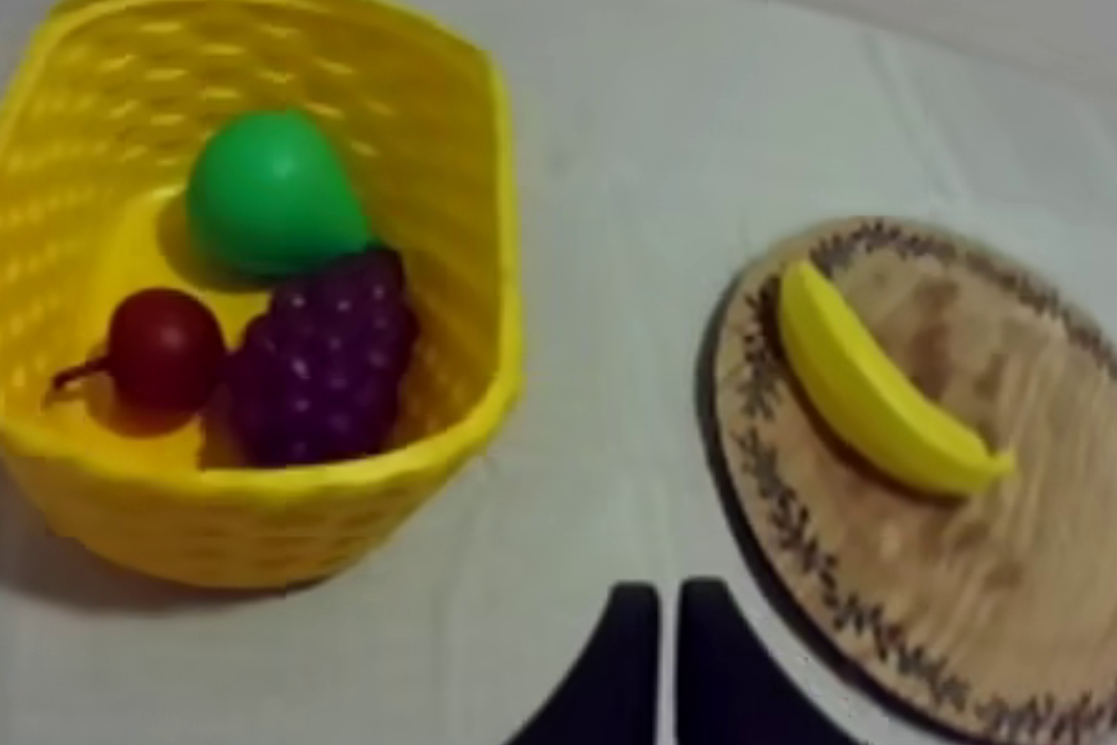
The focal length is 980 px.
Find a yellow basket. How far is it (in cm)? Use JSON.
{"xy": [28, 435], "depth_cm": 23.1}
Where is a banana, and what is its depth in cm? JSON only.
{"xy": [882, 390], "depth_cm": 41.7}
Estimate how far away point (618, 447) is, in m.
0.413
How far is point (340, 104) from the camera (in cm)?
38.9
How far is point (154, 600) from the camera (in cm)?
31.9
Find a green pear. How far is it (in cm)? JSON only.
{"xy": [274, 191], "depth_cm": 36.2}
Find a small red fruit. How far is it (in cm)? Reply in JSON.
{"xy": [164, 352], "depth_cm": 32.0}
